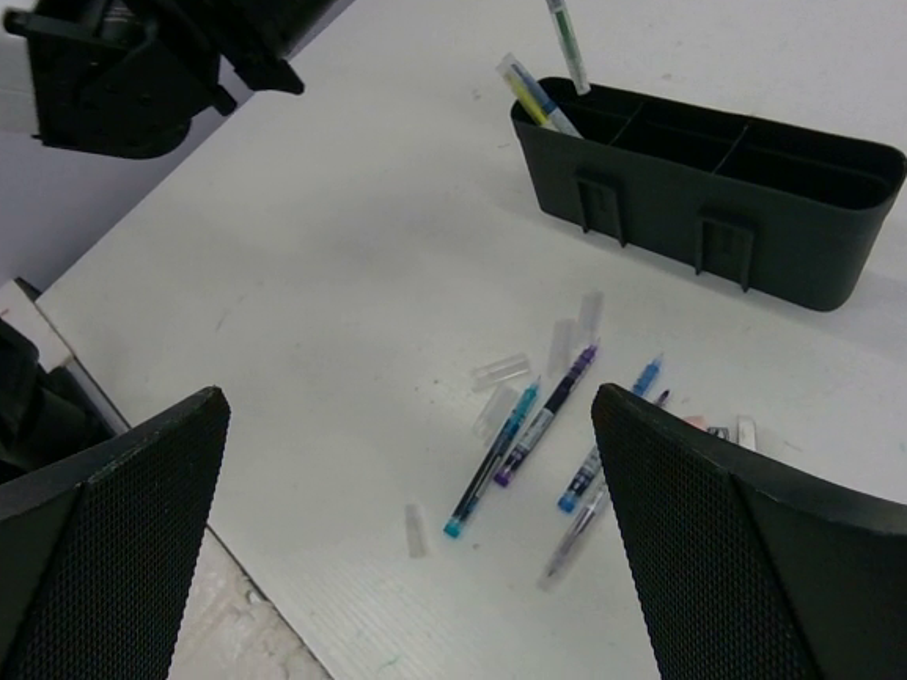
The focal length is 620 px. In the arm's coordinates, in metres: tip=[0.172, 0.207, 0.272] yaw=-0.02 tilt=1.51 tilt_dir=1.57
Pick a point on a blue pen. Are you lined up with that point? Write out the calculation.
Blue pen: pixel (587, 475)
Spot straight below the gripper: (579, 600)
Error right in the picture: about 0.016 m
Error up in the picture: about 0.069 m
Picture right, in the arm's axes = (cos(yaw), sin(yaw)) = (cos(-0.02), sin(-0.02)) = (1.000, -0.020)
Picture up, in the arm's axes = (-sin(yaw), cos(yaw)) = (0.020, 1.000)
Move = error right * picture right + error up * picture up = 0.016 * (1.000, -0.020) + 0.069 * (0.020, 1.000) = (0.017, 0.069) m
Target = tip + move = (0.172, 0.207) + (0.017, 0.069) = (0.189, 0.276) m
Length of the move = sqrt(0.017^2 + 0.069^2) = 0.071 m
Lined up (within 0.02 m)? 0.071 >= 0.02, so no
